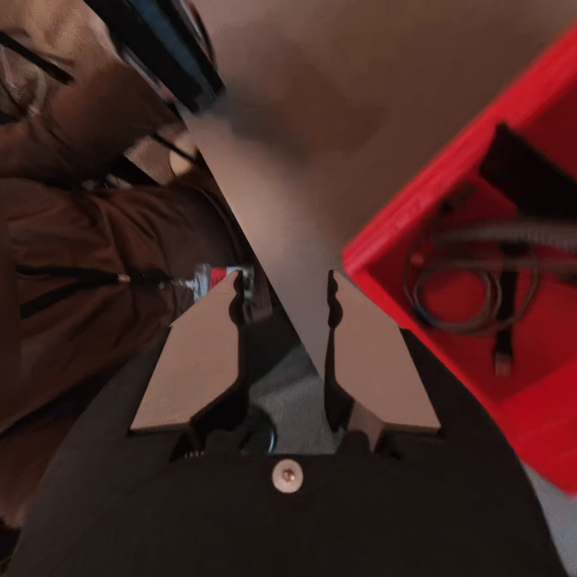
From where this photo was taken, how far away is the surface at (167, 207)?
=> 0.455 m
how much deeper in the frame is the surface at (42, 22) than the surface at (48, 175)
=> 1.300 m
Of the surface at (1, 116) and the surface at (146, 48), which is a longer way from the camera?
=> The surface at (1, 116)
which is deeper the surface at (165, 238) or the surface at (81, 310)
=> The surface at (165, 238)
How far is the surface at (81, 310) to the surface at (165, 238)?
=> 0.161 m
